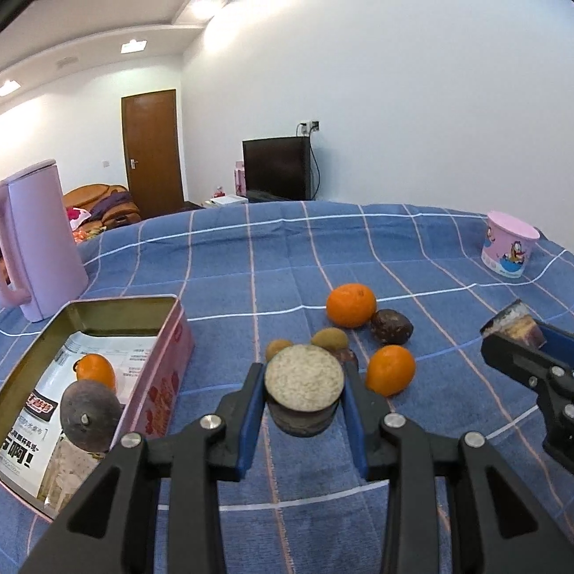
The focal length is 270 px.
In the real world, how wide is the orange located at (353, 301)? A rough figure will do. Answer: About 5 cm
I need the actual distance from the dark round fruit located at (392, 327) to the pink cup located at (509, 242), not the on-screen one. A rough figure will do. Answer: About 29 cm
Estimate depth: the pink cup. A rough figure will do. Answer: About 32 cm
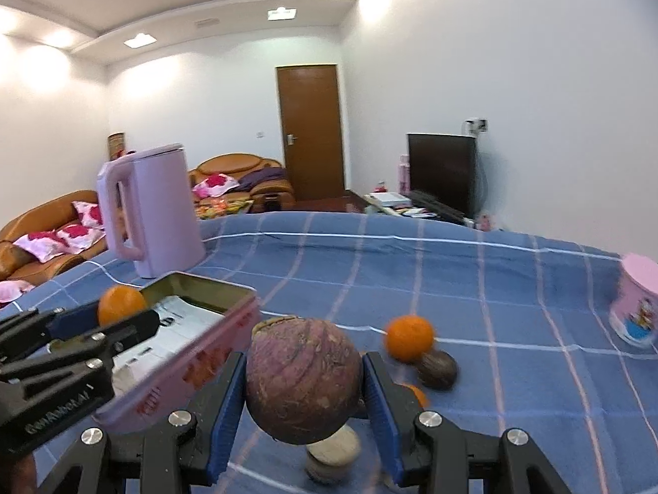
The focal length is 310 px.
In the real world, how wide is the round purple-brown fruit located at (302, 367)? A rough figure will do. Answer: About 4 cm
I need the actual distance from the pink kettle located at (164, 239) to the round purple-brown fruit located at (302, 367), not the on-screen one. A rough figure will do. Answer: About 45 cm
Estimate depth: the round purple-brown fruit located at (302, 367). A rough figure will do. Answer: About 9 cm
